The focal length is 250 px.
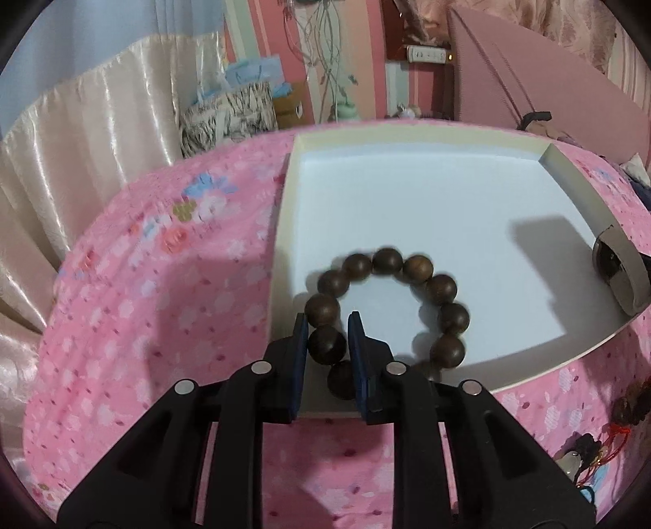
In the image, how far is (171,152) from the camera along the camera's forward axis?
376 millimetres

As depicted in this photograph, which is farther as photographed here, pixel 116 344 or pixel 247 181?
pixel 247 181

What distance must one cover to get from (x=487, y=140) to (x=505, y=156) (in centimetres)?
3.6

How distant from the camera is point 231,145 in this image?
0.992ft

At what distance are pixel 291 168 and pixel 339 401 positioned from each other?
16.9 cm

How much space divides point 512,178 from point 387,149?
0.14 meters

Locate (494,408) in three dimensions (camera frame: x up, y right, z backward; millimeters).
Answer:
(-43, 49, -51)

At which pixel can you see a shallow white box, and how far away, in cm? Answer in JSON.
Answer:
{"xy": [427, 143], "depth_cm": 22.7}

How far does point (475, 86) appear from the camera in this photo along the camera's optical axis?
58.3 centimetres

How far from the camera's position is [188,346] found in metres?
0.14

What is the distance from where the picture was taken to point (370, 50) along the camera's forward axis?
63.4 centimetres

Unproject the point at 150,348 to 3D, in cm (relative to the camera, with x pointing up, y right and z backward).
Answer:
(-6.3, -12.3, -13.9)

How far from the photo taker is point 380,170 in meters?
0.23

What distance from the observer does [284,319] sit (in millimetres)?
129

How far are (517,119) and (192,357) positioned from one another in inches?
44.58

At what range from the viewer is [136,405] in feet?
0.37

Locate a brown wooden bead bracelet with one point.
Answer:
(387, 313)

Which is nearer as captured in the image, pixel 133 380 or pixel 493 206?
pixel 133 380

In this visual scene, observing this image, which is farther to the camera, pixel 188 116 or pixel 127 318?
pixel 188 116
